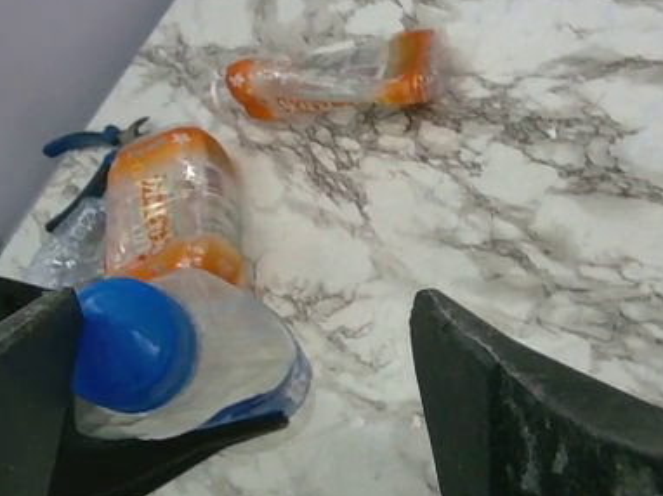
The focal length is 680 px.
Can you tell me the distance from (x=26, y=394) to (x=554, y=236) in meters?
0.40

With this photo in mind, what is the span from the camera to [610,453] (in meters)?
0.07

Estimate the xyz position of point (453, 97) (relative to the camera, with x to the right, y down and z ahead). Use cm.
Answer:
(9.5, -11.8, 54.0)

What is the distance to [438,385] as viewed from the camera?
12.8cm

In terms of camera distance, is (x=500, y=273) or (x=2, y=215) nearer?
(x=500, y=273)

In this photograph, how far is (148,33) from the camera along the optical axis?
785 millimetres

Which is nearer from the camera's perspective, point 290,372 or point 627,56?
point 290,372

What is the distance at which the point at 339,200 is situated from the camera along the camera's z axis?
0.55m

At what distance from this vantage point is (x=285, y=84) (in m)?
0.54

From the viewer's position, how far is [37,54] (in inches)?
27.23

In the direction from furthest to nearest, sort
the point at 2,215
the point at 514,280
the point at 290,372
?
the point at 2,215 → the point at 514,280 → the point at 290,372

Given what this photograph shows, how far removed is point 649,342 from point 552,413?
37.3 cm

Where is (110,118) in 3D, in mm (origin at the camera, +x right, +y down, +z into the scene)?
(-239, -140, 712)

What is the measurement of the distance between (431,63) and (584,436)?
473 mm

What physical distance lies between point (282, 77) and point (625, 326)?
12.08 inches

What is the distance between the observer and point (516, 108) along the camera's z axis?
51.4 cm

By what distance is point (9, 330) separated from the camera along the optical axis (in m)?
0.12

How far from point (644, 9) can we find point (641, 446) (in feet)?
1.68

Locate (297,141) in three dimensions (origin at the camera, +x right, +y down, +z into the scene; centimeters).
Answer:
(-3.0, -9.3, 58.9)

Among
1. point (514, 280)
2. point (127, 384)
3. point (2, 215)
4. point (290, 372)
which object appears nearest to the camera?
point (127, 384)

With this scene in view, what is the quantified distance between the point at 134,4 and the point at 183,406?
0.68 m

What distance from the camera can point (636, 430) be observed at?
0.249 feet

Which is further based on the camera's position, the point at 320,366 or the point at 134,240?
the point at 134,240
